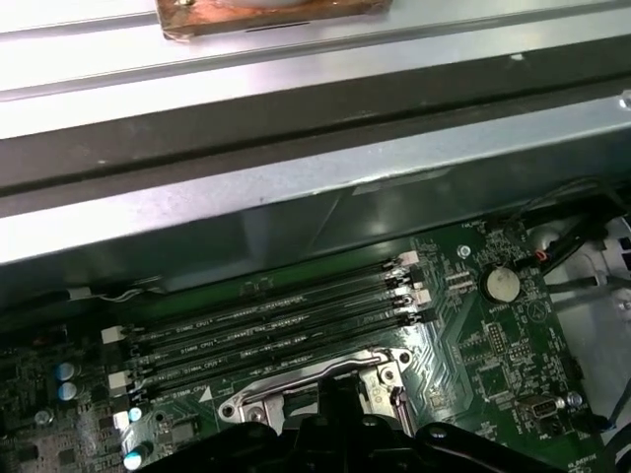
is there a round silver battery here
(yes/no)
Yes
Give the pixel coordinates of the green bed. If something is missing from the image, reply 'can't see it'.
can't see it
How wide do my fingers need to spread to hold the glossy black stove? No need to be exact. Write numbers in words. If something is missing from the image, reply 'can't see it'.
can't see it
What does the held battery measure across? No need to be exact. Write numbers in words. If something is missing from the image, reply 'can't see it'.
can't see it
